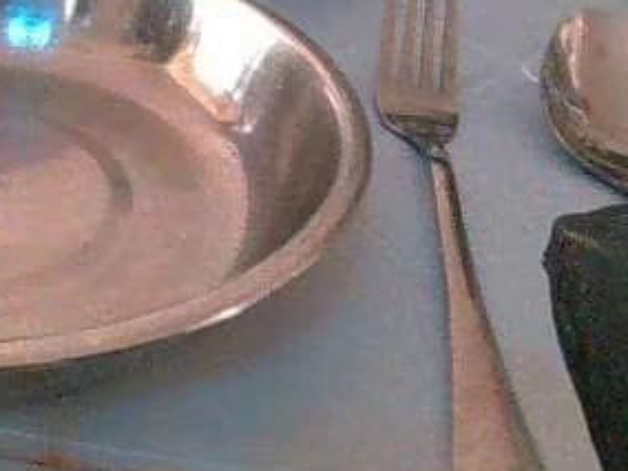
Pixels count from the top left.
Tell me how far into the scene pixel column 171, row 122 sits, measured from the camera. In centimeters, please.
Close to 20.5 cm.
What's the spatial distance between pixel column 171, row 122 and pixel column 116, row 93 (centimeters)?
Close to 1.7 cm.
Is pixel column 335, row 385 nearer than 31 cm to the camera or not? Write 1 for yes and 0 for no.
1
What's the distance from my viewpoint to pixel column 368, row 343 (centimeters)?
Its depth is about 16.5 cm.
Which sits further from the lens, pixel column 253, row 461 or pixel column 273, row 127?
Pixel column 273, row 127 is the more distant one.
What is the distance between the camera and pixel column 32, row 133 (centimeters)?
The camera is 19.8 cm from pixel column 32, row 133.
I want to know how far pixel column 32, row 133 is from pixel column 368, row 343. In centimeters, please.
9.2 cm
